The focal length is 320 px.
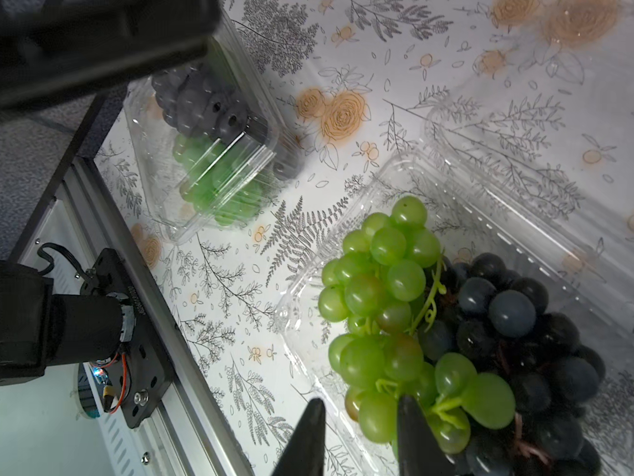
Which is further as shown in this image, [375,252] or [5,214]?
[5,214]

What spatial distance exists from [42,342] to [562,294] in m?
0.40

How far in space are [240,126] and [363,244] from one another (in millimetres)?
134

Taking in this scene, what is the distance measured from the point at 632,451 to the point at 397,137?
21.4 centimetres

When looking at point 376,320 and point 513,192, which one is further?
point 513,192

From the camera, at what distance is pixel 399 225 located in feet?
0.50

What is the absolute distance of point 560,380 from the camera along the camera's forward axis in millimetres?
118

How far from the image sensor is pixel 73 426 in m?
0.40

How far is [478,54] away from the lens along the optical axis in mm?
212

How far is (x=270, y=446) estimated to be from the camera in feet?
0.82

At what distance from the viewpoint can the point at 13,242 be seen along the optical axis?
22.28 inches

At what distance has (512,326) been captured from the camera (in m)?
0.12

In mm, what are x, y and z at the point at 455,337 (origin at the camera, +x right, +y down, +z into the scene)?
(62, 41, 136)

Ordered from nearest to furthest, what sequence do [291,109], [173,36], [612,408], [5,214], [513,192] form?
[173,36], [612,408], [513,192], [291,109], [5,214]

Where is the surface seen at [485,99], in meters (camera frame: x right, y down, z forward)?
(0.115, -0.088, 0.203)

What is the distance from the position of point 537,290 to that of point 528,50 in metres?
0.15

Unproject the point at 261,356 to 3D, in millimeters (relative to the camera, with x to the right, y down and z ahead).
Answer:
(-43, 90, 271)

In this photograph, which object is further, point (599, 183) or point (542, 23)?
point (542, 23)

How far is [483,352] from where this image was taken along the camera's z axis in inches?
4.96

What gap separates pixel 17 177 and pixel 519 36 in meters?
0.66

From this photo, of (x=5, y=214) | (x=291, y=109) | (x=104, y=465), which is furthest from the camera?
(x=5, y=214)

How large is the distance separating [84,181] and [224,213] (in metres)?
0.36

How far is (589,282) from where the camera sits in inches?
6.12
